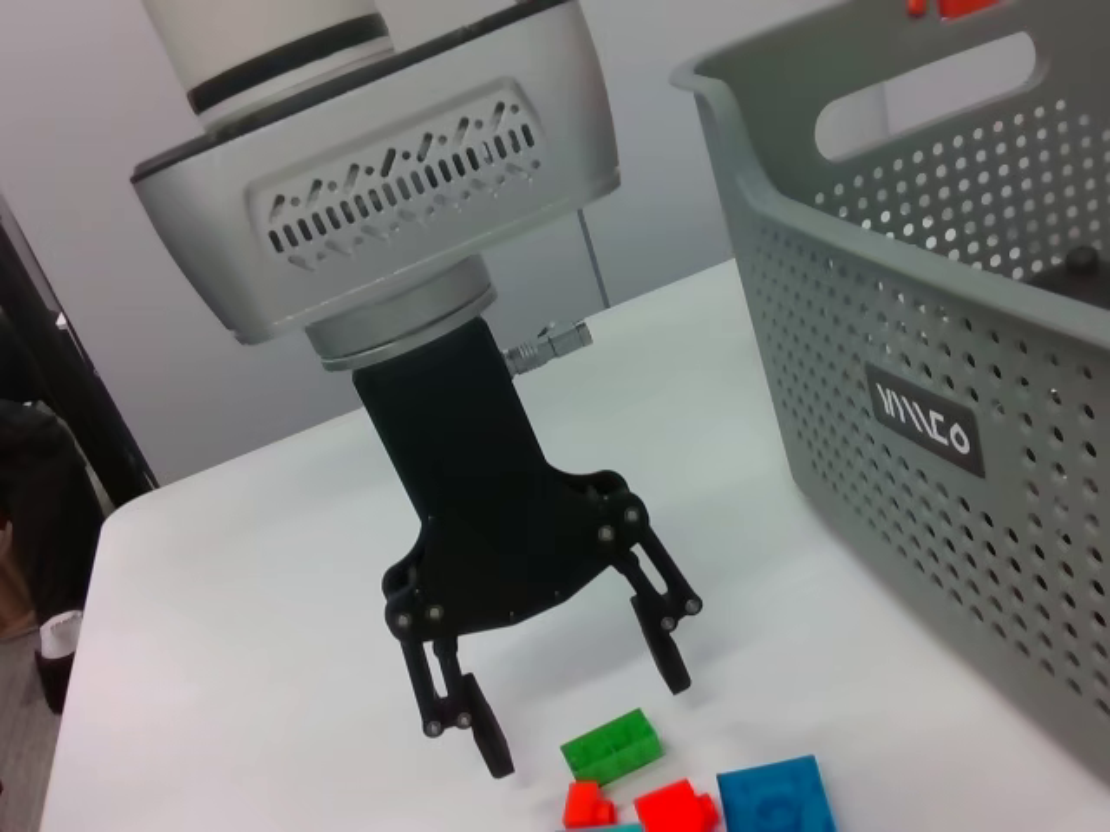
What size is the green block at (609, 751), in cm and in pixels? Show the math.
Physical size ~ 3.1 cm
Edge pixels: (571, 771), (655, 729)
Size in the image = sqrt((655 - 571)**2 + (771 - 729)**2) = 94 px
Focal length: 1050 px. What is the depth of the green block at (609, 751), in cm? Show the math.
Depth = focal length * physical size / size in the image = 1050 * 3.1 / 94 = 34.6 cm
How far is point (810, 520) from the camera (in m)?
0.45
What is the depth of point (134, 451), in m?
0.85
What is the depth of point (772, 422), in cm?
52.6
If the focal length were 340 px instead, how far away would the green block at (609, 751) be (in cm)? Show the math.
Depth = focal length * physical size / size in the image = 340 * 3.1 / 94 = 11.2 cm
